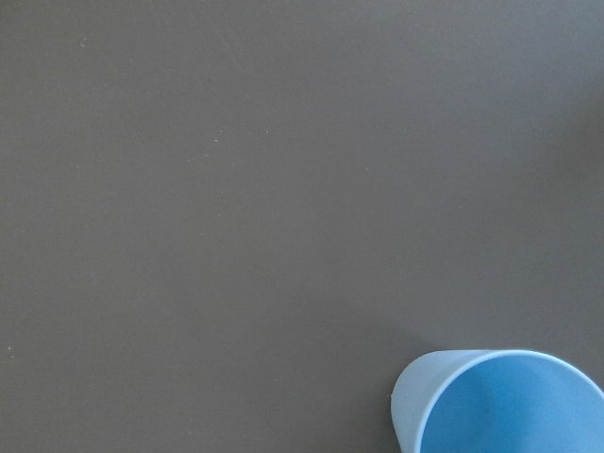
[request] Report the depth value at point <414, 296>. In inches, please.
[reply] 9.4
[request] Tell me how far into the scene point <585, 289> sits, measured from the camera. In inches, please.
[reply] 9.5
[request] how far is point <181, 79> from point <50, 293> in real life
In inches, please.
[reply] 5.5
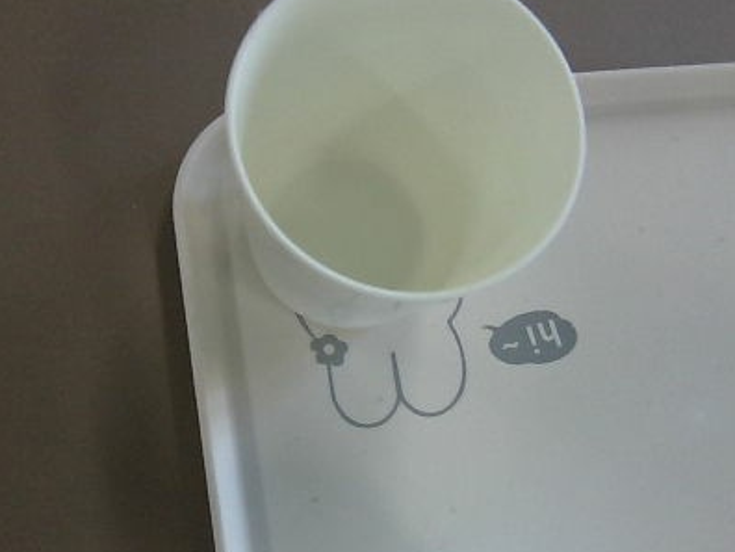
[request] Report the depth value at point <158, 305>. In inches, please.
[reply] 9.7
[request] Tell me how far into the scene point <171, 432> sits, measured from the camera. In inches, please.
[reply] 9.4
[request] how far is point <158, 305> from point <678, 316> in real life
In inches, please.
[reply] 6.4
